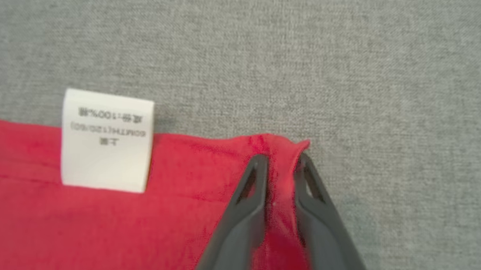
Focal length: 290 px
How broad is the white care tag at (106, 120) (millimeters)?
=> 28 mm
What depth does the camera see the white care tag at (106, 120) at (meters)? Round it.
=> The depth is 0.09 m.
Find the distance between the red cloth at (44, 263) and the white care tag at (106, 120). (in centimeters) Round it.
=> Roughly 5 cm in a straight line.
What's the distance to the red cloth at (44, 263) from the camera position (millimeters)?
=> Depth: 89 mm.
